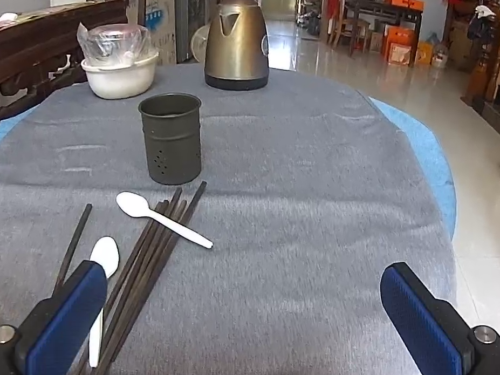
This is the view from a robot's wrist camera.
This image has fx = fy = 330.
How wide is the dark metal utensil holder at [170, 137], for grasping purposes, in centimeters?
7.2 centimeters.
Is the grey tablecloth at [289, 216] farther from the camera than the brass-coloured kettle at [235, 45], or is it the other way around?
The brass-coloured kettle.
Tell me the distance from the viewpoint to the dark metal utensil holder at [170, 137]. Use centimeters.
39.5 centimeters.
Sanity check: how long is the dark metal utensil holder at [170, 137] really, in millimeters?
124 millimeters.
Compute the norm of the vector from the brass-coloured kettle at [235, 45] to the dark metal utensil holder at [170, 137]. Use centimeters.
38.7 centimeters.
